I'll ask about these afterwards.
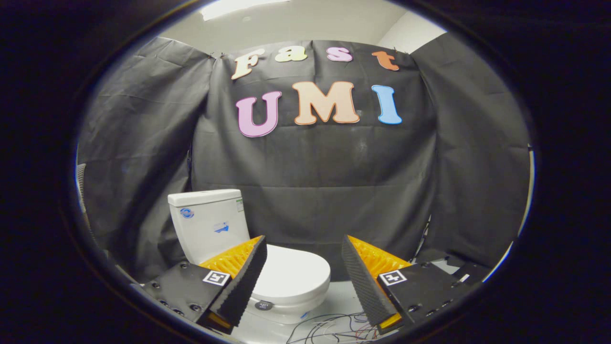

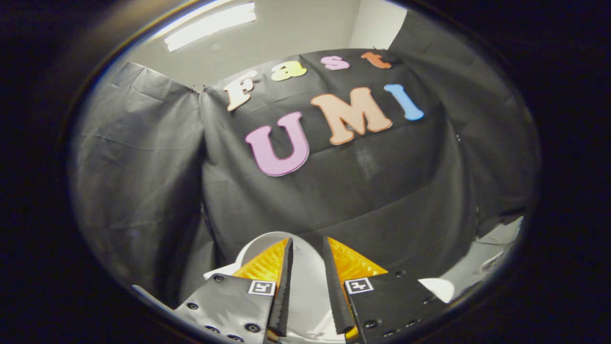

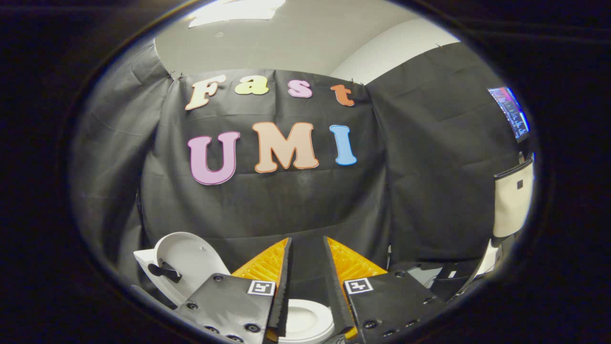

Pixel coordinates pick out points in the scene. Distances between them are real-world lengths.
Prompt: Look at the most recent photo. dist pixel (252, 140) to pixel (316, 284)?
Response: ~0.938 m.

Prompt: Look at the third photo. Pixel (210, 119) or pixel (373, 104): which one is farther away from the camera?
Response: Pixel (373, 104).

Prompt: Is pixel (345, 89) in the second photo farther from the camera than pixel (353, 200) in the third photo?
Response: Nope.

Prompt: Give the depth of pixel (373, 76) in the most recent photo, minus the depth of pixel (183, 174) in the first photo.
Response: 0.460 m.

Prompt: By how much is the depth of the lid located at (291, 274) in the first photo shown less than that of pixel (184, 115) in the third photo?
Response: 0.217 m.

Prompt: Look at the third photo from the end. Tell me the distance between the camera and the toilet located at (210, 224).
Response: ~0.493 m.

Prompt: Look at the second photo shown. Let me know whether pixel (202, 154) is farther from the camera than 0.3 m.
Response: Yep.

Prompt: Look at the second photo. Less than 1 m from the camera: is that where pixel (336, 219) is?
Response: Yep.

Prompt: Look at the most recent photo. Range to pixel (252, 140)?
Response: ~0.698 m.

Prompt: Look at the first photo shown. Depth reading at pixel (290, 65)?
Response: ~0.685 m.

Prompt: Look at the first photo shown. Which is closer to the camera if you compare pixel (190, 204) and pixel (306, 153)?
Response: Pixel (190, 204).

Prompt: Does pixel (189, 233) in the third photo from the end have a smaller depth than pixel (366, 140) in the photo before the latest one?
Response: Yep.

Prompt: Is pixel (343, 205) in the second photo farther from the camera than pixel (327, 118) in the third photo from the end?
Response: Nope.

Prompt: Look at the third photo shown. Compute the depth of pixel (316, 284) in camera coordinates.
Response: ~0.678 m.

